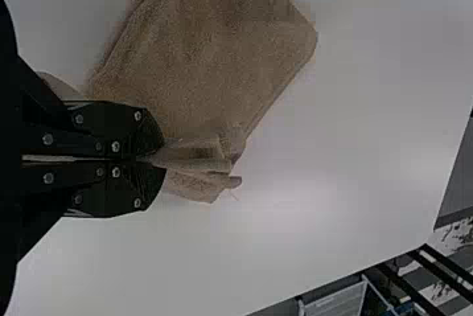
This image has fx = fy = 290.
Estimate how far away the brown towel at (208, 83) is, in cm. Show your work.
Physical span: about 16.8 cm
Edges: (121, 33), (262, 114)
Span in the image = sqrt((262 - 121)^2 + (114 - 33)^2) = 163 px
Distance from the camera = focal length * physical span / span in the image = 290 * 16.8 / 163 = 29.9 cm
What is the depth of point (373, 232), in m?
0.557
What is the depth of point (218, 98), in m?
0.319
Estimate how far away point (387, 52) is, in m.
0.406
